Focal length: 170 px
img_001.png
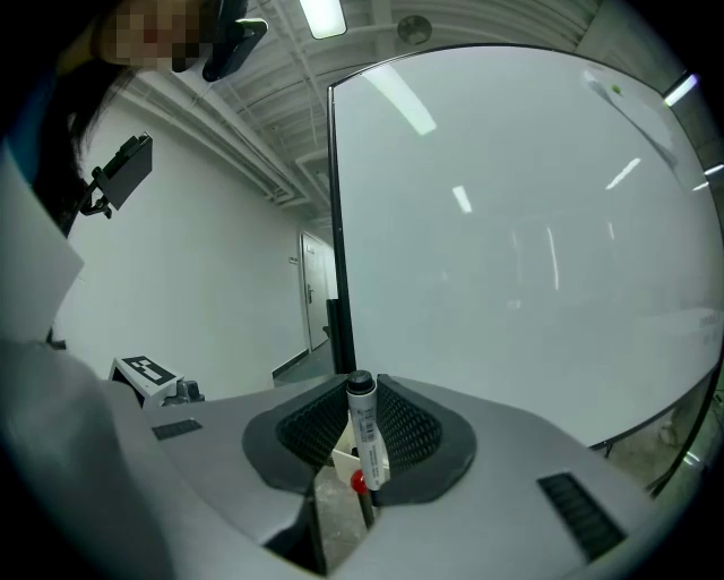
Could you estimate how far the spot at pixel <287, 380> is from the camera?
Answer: about 1682 mm
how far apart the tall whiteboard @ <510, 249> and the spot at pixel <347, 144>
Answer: about 326 mm
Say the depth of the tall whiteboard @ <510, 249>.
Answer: about 171 mm
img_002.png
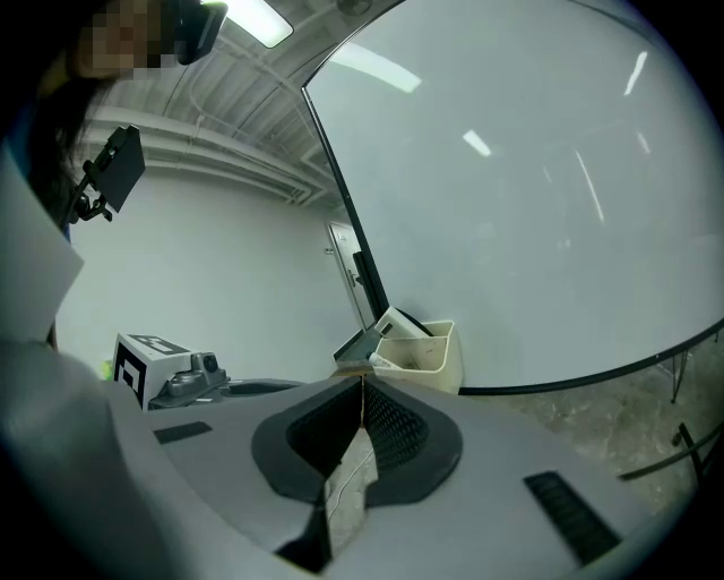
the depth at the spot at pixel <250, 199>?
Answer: about 1541 mm
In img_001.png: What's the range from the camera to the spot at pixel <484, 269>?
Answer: about 187 mm
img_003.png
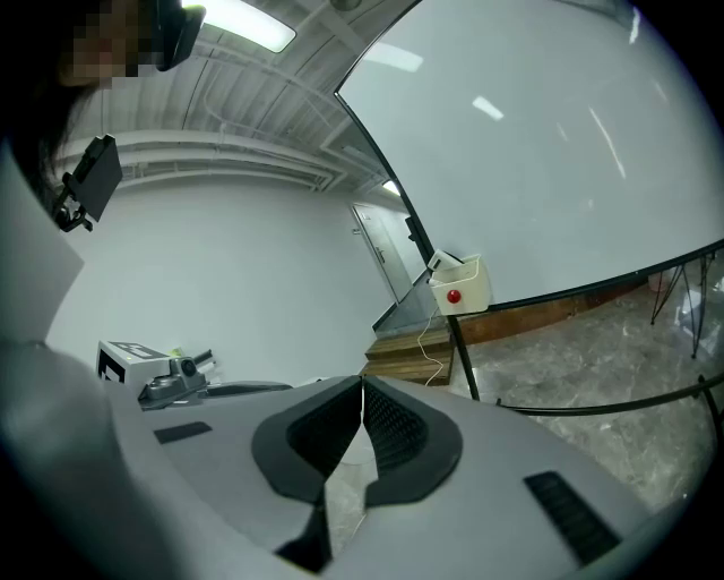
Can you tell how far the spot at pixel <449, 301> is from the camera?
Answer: about 356 mm
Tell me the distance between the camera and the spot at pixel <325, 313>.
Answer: about 1730 mm
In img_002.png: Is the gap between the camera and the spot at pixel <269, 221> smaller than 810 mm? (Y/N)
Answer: N
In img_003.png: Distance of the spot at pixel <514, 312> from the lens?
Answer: about 1159 mm
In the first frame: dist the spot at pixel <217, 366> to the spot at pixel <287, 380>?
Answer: about 805 mm
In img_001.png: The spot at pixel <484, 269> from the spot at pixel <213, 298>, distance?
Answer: about 1642 mm
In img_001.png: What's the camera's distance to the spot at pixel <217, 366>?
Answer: about 1053 mm
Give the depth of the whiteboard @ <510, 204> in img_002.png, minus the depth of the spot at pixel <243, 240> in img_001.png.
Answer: -1326 mm
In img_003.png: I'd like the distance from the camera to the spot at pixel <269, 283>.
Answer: about 1380 mm
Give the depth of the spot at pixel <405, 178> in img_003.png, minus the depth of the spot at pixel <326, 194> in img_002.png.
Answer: -2206 mm
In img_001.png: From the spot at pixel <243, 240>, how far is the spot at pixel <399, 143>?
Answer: about 1808 mm
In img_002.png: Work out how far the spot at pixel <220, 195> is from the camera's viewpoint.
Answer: about 1220 mm
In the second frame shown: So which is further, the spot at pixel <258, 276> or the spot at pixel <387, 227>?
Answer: the spot at pixel <258, 276>
